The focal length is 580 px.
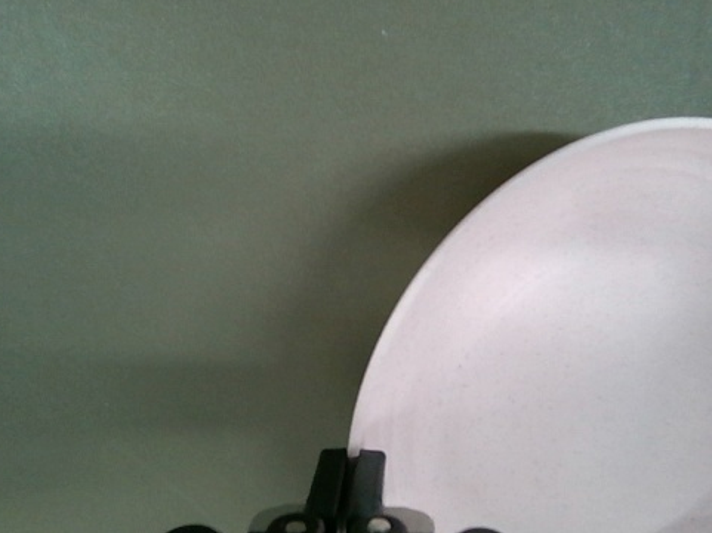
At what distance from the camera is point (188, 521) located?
0.792 feet

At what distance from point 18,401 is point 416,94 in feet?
0.63

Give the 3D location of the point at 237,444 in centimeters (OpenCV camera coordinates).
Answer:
(-4.8, 7.3, 23.3)

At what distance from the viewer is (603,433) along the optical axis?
21.3 centimetres

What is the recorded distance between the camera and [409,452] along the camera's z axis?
7.60 inches

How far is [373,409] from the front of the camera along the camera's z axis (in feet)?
0.58

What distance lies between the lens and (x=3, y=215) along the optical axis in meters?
0.21

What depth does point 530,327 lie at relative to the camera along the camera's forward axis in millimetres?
201

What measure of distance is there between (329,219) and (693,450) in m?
0.17

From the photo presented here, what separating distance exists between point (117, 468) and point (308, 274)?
0.374ft

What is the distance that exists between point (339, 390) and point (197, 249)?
77 mm

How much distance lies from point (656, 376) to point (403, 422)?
10.1 centimetres

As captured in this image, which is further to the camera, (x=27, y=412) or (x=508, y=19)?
(x=27, y=412)

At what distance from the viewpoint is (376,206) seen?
0.693 feet

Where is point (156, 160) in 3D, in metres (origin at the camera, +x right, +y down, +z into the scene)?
(-0.070, -0.037, 0.207)

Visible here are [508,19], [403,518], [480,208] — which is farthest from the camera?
[508,19]

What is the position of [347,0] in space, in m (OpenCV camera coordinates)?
(-0.003, -0.089, 0.195)

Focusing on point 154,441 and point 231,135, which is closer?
point 231,135

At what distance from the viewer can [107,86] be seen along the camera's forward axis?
20.1cm

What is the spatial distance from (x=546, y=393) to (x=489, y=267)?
0.06 metres

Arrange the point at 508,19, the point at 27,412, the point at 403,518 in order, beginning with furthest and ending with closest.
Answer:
the point at 27,412
the point at 508,19
the point at 403,518

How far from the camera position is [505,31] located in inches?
7.78
